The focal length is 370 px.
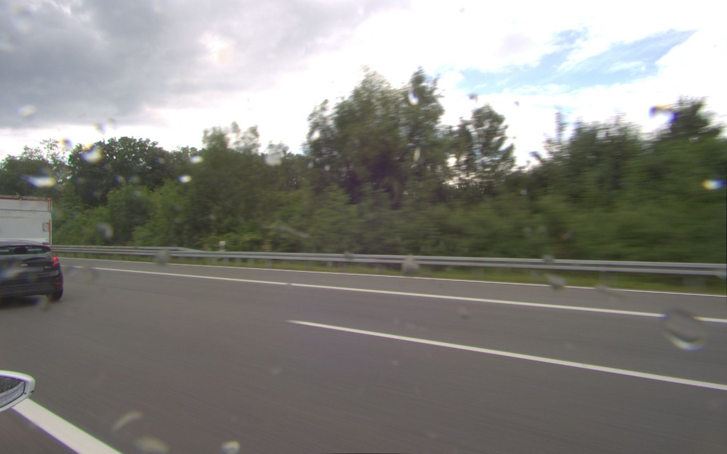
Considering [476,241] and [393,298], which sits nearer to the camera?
[393,298]

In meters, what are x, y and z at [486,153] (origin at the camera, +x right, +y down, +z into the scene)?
(10.06, -6.39, 30.54)

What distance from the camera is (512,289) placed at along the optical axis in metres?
10.6

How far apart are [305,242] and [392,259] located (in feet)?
26.1

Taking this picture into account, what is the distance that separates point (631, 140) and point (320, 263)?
20635 millimetres

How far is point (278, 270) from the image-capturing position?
16.6 m

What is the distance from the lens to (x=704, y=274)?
10.2 meters

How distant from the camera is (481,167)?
1192 inches

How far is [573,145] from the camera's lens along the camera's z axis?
89.9 feet

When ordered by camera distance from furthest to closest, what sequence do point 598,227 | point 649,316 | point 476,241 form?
point 476,241, point 598,227, point 649,316

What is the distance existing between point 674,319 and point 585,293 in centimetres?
305

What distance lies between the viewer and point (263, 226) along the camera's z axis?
22.7m

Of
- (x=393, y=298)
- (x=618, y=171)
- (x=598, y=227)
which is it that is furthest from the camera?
(x=618, y=171)

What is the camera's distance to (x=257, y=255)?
19458 millimetres

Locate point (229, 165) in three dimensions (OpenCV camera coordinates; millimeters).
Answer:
(-9636, -4712, 26647)

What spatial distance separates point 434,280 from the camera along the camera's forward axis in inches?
507

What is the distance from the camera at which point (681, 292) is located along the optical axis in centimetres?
994

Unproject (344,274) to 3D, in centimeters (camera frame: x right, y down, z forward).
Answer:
(-77, 155, 1473)

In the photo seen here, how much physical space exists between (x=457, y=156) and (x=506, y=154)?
414 centimetres

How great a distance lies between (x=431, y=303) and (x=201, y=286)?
22.8 feet

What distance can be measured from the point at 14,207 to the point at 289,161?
15356 mm

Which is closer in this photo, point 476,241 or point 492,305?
point 492,305

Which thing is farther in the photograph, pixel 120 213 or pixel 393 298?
pixel 120 213
